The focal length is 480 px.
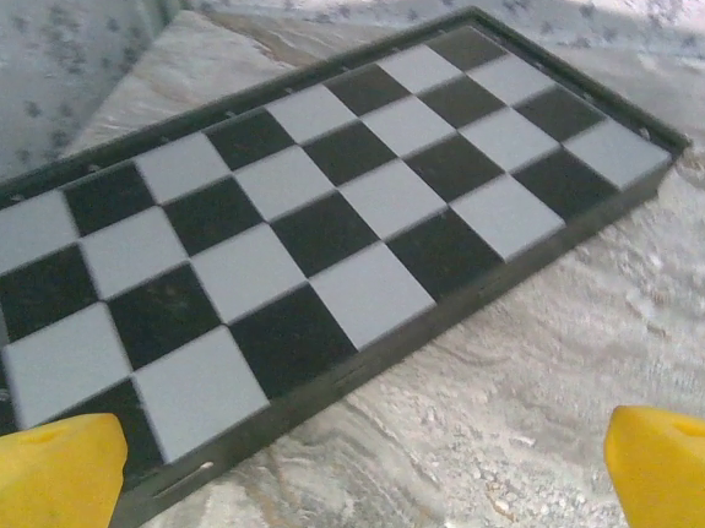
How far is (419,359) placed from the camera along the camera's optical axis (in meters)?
0.234

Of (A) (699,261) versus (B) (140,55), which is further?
(B) (140,55)

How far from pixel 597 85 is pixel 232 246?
23.4 cm

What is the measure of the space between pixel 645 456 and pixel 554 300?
0.587 feet

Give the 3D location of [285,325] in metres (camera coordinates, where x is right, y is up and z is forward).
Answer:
(-0.028, -0.025, 0.201)

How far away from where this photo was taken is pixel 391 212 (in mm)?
235

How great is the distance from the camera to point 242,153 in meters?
0.261

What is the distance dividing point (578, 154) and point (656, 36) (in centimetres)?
22.3

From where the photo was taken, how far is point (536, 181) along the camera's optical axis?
24.5 cm

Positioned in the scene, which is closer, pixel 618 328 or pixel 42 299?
pixel 42 299

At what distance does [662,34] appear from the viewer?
0.384 metres

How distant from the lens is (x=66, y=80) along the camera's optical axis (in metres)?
0.354

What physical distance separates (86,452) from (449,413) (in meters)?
0.167

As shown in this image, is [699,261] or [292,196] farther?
[699,261]

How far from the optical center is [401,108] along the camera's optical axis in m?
0.281

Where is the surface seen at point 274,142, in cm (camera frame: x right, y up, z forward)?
(-4.4, 6.7, 26.6)

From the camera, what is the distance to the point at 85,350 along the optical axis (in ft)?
0.642

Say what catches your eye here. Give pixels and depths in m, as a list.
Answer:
- black-and-white checkerboard (312, 219): 0.234 m
